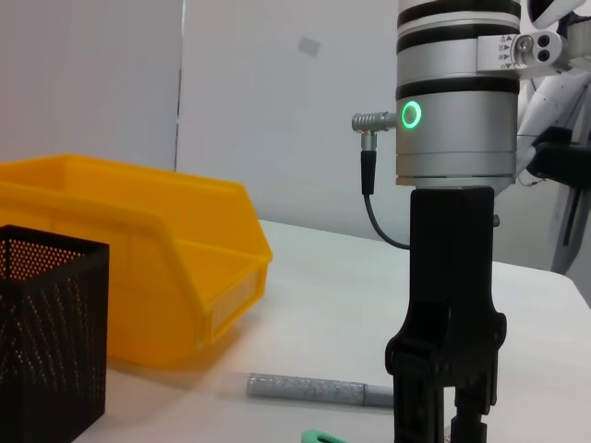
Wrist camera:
Prompt: Is it the grey glittery glue stick @ (x=319, y=390) or the spot at (x=540, y=85) that's closer to the camera?
Response: grey glittery glue stick @ (x=319, y=390)

Prompt: depth of the yellow plastic bin @ (x=139, y=278)
I need it in centimetres. Just the number.
Response: 38.6

Prompt: The spot at (x=143, y=293) is how far from the camera? I need it in centimetres. Just the number.
Response: 38.9

Prompt: How far away does the spot at (x=145, y=45) sit from the point where this was shot? I need it in centimetres. Just the number.
Response: 76.4

Prompt: So which is further, the spot at (x=84, y=37) or the spot at (x=343, y=210)?
Response: spot at (x=343, y=210)

Prompt: Please determine whether the spot at (x=125, y=36) is closer to the camera than the spot at (x=179, y=402).
Response: No

Prompt: The spot at (x=143, y=293) and the yellow plastic bin @ (x=139, y=278): distance? I need it in centimetres. Just the number.
Response: 1.1

Prompt: Estimate, in the real 3D scene, the distance from the spot at (x=125, y=36) to the grey glittery glue stick @ (x=319, y=390). I need it in centimetres. Just the number.
Response: 53.2

